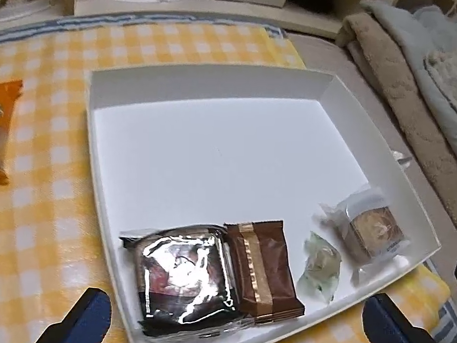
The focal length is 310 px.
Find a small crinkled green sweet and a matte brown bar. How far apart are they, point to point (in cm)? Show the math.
Small crinkled green sweet: pixel (319, 268), depth: about 25.1 cm
Matte brown bar: pixel (263, 270), depth: about 24.2 cm
Offset in the image plane: about 4.8 cm
Depth offset = 25.1 - 24.2 = 0.9 cm
Distance = sqrt(offset in the image plane^2 + depth offset^2) = sqrt(4.8^2 + 0.9^2) = 4.9 cm
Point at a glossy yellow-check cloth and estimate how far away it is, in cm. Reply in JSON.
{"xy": [6, 305], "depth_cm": 17.1}
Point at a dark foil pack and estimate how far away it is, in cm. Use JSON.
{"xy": [184, 280], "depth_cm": 20.2}
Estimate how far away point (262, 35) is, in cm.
42.5
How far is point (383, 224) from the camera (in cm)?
28.0
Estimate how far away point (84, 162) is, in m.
0.250
